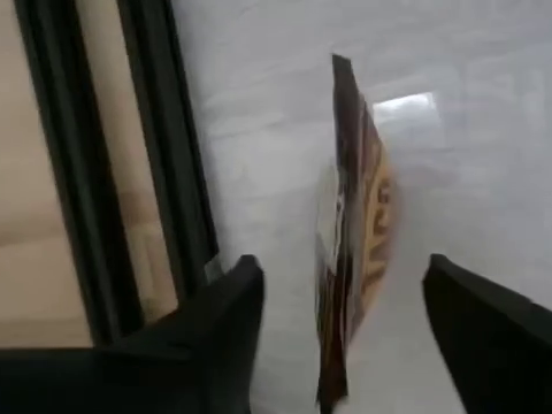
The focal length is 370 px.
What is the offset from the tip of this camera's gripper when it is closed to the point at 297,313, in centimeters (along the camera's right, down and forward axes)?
(-0.8, 3.9, 9.8)

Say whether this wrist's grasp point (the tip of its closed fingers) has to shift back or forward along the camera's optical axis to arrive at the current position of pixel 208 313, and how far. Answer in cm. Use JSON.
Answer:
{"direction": "back", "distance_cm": 3.7}

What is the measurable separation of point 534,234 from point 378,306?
86mm

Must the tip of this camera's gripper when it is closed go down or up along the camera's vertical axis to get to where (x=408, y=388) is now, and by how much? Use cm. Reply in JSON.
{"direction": "down", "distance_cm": 7.9}

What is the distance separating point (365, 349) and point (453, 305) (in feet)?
0.422

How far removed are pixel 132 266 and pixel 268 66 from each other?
13.5cm

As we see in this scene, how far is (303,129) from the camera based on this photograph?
0.639 feet

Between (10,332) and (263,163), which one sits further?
(10,332)

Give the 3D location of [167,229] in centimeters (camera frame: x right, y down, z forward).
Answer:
(-5.9, 1.2, 20.9)

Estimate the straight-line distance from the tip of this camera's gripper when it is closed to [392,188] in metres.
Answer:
0.091

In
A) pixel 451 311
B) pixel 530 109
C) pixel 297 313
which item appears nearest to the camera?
pixel 451 311

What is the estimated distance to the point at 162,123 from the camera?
7.95 inches

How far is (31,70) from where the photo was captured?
216mm

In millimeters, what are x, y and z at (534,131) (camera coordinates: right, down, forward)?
(124, -36, 169)

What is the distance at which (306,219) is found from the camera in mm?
200

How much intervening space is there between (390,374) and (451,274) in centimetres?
13.5

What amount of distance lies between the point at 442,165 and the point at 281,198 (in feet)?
0.277

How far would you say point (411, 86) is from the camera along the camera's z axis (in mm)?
180

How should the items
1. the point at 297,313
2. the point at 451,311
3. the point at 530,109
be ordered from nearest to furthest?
the point at 451,311 → the point at 530,109 → the point at 297,313

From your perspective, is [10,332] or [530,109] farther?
[10,332]

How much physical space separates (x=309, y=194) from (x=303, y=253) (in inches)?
1.27

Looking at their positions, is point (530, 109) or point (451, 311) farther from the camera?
point (530, 109)

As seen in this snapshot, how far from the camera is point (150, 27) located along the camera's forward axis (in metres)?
0.198

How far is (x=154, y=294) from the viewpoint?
217 mm

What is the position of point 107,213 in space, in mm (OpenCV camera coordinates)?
(-94, 4, 218)

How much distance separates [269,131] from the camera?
0.653 feet

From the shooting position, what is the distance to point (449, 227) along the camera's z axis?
0.182 m
